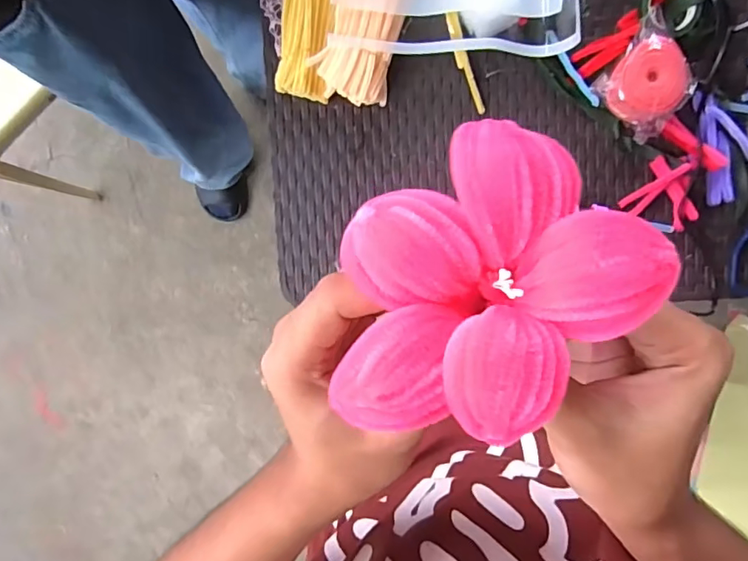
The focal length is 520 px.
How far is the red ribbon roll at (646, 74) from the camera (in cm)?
52.6
